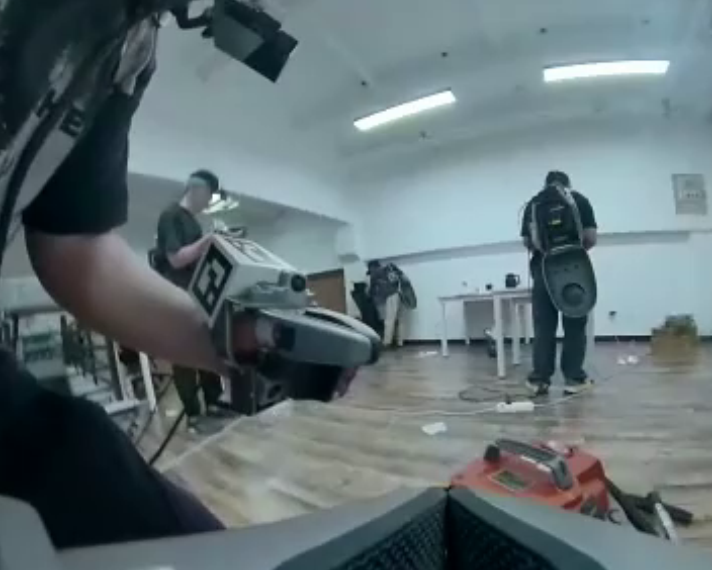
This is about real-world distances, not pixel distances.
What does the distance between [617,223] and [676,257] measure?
966 mm

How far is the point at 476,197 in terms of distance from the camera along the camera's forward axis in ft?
13.71

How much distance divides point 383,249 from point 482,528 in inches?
195.10

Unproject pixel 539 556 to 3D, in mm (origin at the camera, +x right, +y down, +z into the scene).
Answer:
(37, 60, 43)

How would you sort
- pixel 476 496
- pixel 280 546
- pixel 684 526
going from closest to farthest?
pixel 280 546 < pixel 476 496 < pixel 684 526

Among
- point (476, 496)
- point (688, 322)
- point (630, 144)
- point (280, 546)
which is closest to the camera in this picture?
point (280, 546)

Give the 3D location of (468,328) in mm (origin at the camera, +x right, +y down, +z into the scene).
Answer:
(1582, 601, 4145)

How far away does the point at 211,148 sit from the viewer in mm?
3587

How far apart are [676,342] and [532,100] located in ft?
12.05

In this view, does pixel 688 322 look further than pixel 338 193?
No

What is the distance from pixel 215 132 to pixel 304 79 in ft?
3.93

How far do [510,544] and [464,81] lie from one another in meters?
4.38

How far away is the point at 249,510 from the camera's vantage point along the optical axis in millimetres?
1297

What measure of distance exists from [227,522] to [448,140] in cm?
502.5

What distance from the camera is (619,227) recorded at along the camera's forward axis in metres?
3.10

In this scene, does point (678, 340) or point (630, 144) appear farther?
point (630, 144)

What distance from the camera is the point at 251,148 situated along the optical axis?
158.93 inches

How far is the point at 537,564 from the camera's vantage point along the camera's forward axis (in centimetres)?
4.2

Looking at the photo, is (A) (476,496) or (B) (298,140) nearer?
(A) (476,496)

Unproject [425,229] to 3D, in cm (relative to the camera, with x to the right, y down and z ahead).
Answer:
(101.4, -85.6, 458.1)

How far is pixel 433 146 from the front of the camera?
4.57 metres

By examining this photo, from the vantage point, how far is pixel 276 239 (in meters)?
4.94

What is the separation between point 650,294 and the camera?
2826mm
